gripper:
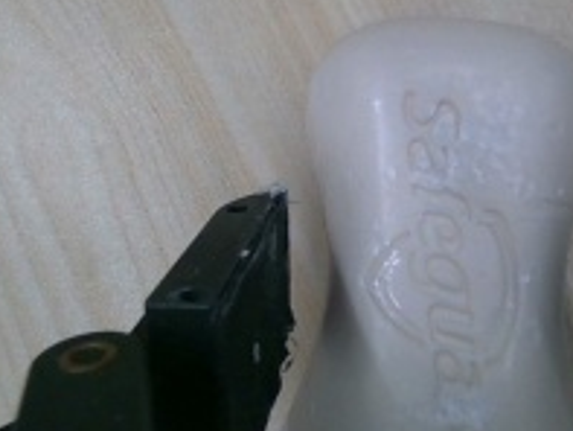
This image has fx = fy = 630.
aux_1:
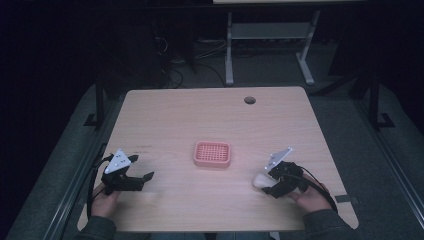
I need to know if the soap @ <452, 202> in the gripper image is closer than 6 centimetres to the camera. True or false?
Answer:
false
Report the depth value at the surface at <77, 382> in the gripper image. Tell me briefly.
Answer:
About 6.5 centimetres.
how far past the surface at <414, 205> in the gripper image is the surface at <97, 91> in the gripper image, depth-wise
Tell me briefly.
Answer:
4.1 centimetres, approximately.
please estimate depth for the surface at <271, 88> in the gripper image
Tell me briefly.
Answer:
Approximately 13.1 centimetres.
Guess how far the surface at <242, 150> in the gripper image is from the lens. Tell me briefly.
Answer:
13.0 centimetres, roughly.
